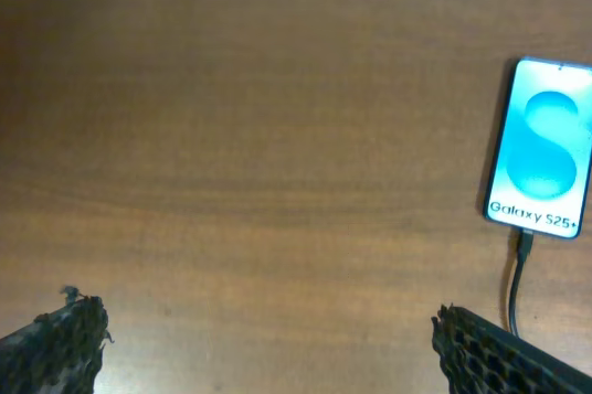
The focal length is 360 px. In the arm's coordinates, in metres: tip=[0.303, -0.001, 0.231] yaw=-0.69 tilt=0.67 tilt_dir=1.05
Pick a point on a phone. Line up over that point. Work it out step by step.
Phone: at (538, 184)
Where the gripper would land: (310, 284)
Error right in the image ≈ 0.202 m
Error up in the image ≈ 0.089 m
Image right, in the arm's axes = (cos(yaw), sin(yaw)) = (cos(-0.69), sin(-0.69)) = (0.771, -0.637)
Image up, in the arm's axes = (-sin(yaw), cos(yaw)) = (0.637, 0.771)
Move = error right × image right + error up × image up = 0.202 × (0.771, -0.637) + 0.089 × (0.637, 0.771) = (0.212, -0.060) m
New position = tip + move = (0.303, -0.001) + (0.212, -0.060) = (0.515, -0.061) m
Length of the move = √(0.212² + (-0.060)²) = 0.220 m
Lined up already (within 0.02 m)? 0.220 ≥ 0.02, so no
